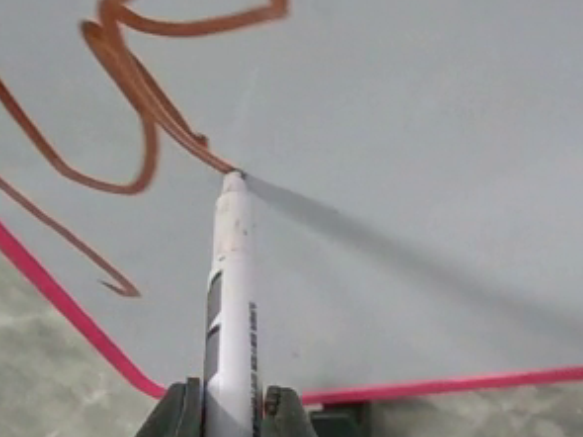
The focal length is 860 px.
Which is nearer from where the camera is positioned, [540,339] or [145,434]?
[145,434]

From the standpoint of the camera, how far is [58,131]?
0.174m

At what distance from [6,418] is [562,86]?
246 mm

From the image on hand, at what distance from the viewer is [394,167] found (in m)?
0.176

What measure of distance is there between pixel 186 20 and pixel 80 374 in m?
0.193

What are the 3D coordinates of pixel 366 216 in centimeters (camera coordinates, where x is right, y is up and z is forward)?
(1.6, 0.0, 18.8)

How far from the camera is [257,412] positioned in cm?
13.4

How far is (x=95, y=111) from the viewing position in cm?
16.9

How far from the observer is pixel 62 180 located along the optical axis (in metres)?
0.186

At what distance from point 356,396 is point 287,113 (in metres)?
0.115

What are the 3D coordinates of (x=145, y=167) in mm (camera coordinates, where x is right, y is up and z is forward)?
(-31, 10, 180)

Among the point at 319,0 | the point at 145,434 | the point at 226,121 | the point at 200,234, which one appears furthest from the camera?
the point at 200,234

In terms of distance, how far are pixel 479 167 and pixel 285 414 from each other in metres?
0.075

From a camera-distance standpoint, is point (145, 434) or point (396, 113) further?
point (396, 113)

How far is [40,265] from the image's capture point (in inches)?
8.26

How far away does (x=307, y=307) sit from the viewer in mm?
218

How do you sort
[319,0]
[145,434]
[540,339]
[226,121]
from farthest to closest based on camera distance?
[540,339] > [226,121] > [319,0] > [145,434]

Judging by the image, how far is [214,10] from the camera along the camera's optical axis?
15.0cm

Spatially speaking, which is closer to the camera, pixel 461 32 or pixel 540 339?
pixel 461 32

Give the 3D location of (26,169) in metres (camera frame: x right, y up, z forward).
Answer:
(-0.057, 0.010, 0.183)

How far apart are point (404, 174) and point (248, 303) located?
0.046 metres

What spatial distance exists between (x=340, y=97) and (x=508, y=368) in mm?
109

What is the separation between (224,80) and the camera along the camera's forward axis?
0.528ft
